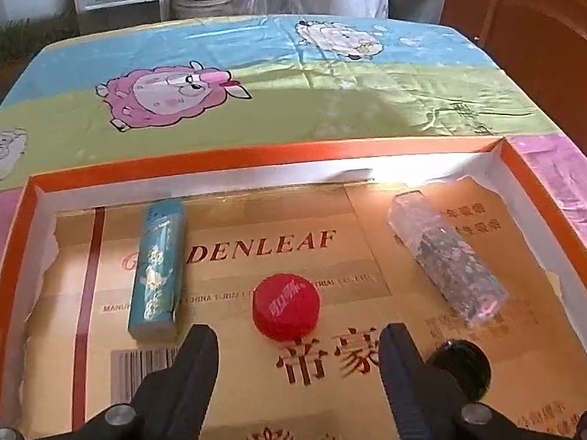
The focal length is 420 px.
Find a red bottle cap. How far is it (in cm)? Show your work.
Pixel: (284, 302)
Opposite edges: (286, 273), (286, 342)
Apparent size = 342 − 273 = 69 px
Physical size ≈ 3.0 cm
Depth = focal length × physical size / apparent size = 420 × 3.0 / 69 = 18.3 cm
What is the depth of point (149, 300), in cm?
17.2
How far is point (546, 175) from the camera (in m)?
0.289
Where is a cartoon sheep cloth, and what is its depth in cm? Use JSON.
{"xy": [168, 94], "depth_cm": 31.9}
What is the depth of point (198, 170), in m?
0.224
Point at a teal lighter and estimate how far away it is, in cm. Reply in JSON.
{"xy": [156, 286], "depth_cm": 17.7}
